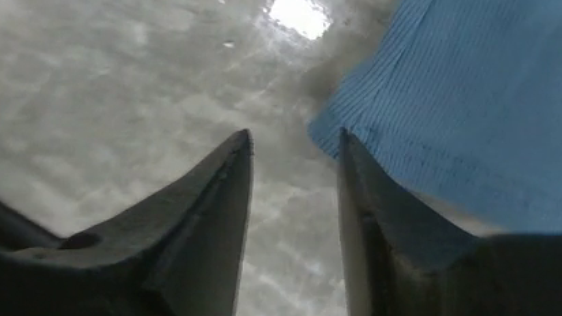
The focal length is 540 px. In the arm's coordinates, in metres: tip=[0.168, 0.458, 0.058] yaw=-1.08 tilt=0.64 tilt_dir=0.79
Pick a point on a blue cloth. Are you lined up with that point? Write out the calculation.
Blue cloth: at (549, 86)
Where the gripper would land if lowered straight down: (325, 101)
Error right in the image ≈ 0.073 m
Error up in the image ≈ 0.010 m
Image right, in the arm's axes = (cos(yaw), sin(yaw)) = (cos(-1.08), sin(-1.08)) = (0.471, -0.882)
Image up, in the arm's axes = (-sin(yaw), cos(yaw)) = (0.882, 0.471)
Move = error right × image right + error up × image up = 0.073 × (0.471, -0.882) + 0.010 × (0.882, 0.471) = (0.043, -0.060) m
Target = tip + move = (0.168, 0.458) + (0.043, -0.060) = (0.211, 0.398) m
Length of the move = √(0.043² + (-0.060)²) = 0.074 m
Lined up (within 0.02 m)? 0.074 ≥ 0.02, so no
